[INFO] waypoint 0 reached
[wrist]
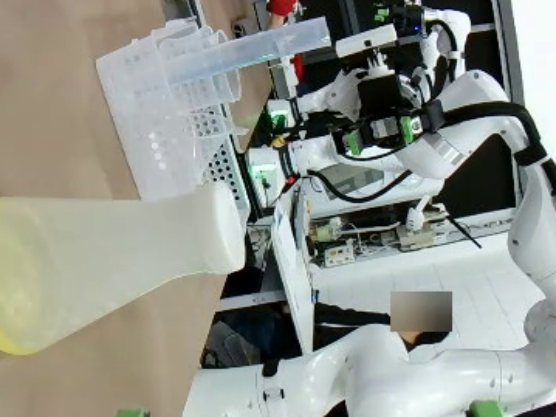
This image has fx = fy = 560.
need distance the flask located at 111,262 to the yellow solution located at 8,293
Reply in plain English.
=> The direct distance between the flask located at 111,262 and the yellow solution located at 8,293 works out to 3.6 in.
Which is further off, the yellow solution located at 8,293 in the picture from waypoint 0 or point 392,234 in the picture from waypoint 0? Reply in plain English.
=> When the yellow solution located at 8,293 in the picture from waypoint 0 and point 392,234 in the picture from waypoint 0 are compared by camera distance, the farther is point 392,234 in the picture from waypoint 0.
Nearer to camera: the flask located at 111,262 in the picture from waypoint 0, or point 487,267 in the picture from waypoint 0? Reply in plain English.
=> Of the flask located at 111,262 in the picture from waypoint 0 and point 487,267 in the picture from waypoint 0, the one in front from the camera's view is the flask located at 111,262 in the picture from waypoint 0.
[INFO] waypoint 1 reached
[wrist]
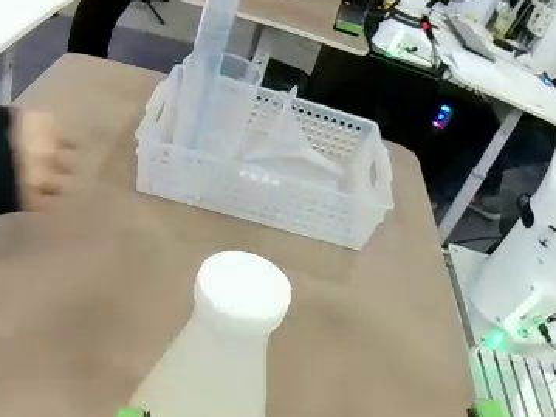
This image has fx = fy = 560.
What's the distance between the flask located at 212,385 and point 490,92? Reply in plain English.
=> The distance of the flask located at 212,385 from point 490,92 is about 66.9 in.
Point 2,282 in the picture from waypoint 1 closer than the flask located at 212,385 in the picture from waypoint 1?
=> No
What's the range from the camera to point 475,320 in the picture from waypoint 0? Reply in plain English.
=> The range from the camera to point 475,320 in the picture from waypoint 0 is 158.8 in.
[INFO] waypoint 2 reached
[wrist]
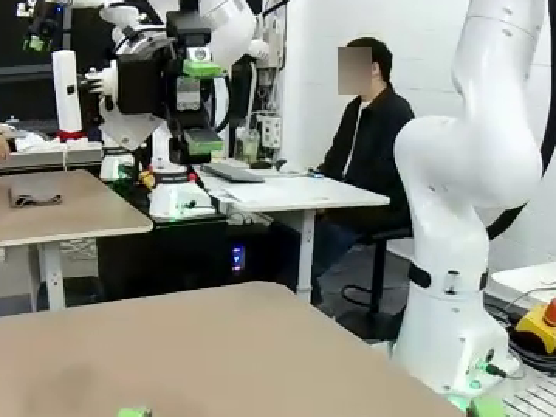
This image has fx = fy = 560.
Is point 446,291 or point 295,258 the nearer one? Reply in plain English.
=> When point 446,291 and point 295,258 are compared by distance to the camera, the closer is point 446,291.
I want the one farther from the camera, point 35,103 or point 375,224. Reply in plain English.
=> When point 35,103 and point 375,224 are compared by camera distance, the farther is point 35,103.
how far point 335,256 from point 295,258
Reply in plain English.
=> The distance from point 335,256 to point 295,258 is 11.8 in.
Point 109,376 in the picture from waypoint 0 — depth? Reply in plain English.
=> By my estimate, point 109,376 in the picture from waypoint 0 is 18.0 in from the camera.
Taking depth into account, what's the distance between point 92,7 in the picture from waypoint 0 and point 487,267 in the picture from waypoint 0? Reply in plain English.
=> The distance from point 92,7 in the picture from waypoint 0 to point 487,267 in the picture from waypoint 0 is 179.8 in.
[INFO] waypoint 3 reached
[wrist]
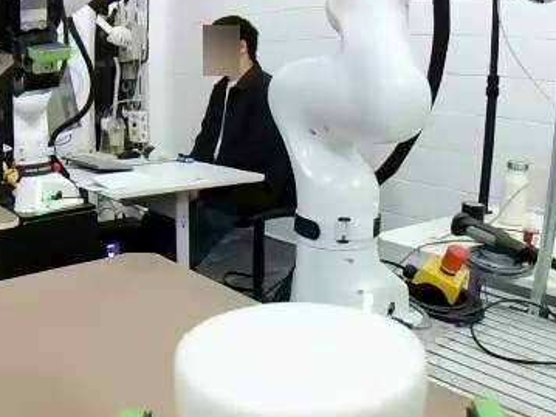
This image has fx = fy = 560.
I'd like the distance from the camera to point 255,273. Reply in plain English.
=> The distance between the camera and point 255,273 comes out to 106.2 in.
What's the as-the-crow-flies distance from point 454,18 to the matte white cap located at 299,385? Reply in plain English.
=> In the real scene, point 454,18 and the matte white cap located at 299,385 are separated by 117.1 in, point to point.
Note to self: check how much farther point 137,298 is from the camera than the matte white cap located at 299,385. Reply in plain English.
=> Seen from the camera, point 137,298 lies further off than the matte white cap located at 299,385 by about 19.2 in.
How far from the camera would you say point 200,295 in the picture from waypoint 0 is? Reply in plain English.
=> The picture puts point 200,295 in the picture from waypoint 0 at a depth of 29.6 in.
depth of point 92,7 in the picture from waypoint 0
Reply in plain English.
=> The camera sees point 92,7 in the picture from waypoint 0 at a depth of 22.9 in.
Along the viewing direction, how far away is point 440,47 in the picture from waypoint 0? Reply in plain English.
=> The camera is separated from point 440,47 in the picture from waypoint 0 by 77.2 in.
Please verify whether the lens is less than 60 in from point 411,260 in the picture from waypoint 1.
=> Yes
